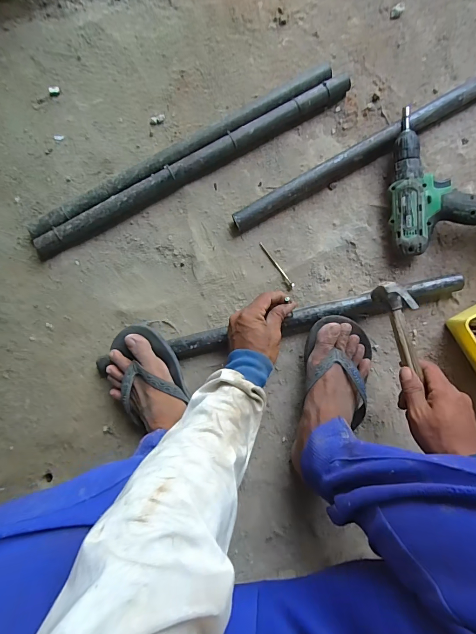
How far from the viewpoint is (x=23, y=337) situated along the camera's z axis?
0.585 m

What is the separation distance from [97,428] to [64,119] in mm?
558

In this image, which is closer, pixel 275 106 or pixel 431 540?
pixel 431 540

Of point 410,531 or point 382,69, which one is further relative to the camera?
point 382,69

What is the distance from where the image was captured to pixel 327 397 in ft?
1.569

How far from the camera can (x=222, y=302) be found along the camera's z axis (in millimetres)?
575

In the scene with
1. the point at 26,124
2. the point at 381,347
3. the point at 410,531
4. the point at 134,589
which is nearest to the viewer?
the point at 134,589

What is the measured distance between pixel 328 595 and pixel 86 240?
60.9cm

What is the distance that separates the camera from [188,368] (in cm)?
57.0

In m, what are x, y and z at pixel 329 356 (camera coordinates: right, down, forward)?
(0.132, 0.057, 0.487)

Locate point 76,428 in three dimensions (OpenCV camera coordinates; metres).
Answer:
(-0.278, 0.192, 0.577)

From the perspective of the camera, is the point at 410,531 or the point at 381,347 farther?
the point at 381,347

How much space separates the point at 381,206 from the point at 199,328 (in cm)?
37.5

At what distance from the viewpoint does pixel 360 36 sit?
596 mm

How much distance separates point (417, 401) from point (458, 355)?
190 mm

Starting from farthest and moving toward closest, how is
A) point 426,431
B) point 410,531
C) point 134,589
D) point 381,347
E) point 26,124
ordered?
point 26,124 > point 381,347 > point 426,431 > point 410,531 > point 134,589

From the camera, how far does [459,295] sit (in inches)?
21.65

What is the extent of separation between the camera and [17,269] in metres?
0.599

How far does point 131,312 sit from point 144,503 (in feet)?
1.191

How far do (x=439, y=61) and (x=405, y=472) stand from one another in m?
0.679

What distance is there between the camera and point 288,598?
0.349 m

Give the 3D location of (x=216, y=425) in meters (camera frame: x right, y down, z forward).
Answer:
(-0.023, 0.116, 0.358)

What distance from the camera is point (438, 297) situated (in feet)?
1.783
